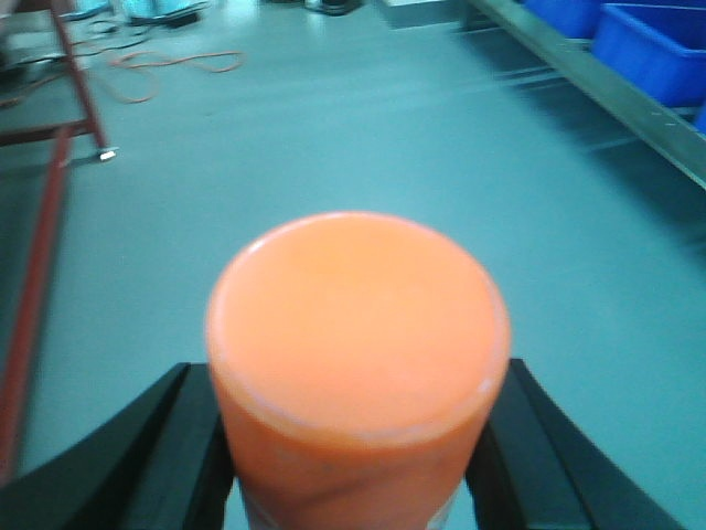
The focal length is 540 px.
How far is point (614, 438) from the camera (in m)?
1.191
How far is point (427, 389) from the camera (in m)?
0.088
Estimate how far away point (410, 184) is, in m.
1.818
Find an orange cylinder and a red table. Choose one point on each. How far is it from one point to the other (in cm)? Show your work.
Orange cylinder: at (360, 320), depth ~ 9.7 cm
Red table: at (78, 78), depth ~ 176.9 cm
Difference across the image ~ 100.0 cm
Depth difference = 176.9 - 9.7 = 167.2 cm
Straight-line distance = sqrt(difference across the image**2 + depth difference**2) = sqrt(100.0**2 + 167.2**2) = 194.8 cm
